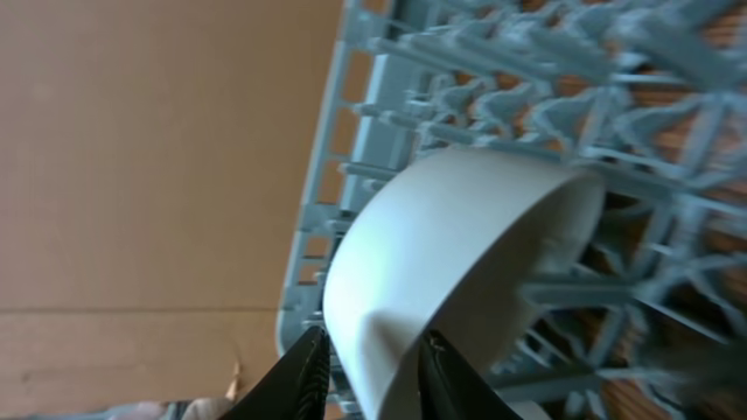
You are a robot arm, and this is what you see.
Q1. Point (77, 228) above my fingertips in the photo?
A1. Yes

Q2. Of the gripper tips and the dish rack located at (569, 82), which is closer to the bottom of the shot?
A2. The gripper tips

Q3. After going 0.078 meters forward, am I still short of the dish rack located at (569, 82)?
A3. Yes

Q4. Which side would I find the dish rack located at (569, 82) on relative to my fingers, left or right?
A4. right

